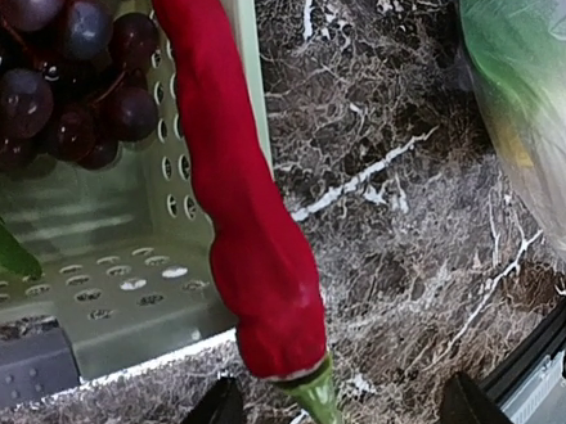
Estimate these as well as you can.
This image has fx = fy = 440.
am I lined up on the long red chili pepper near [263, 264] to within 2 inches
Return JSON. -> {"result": true}
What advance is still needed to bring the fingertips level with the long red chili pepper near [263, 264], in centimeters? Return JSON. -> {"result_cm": 2.0}
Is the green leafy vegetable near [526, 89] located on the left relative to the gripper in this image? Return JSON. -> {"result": false}
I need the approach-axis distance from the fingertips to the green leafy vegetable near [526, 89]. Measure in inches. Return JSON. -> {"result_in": 7.0}
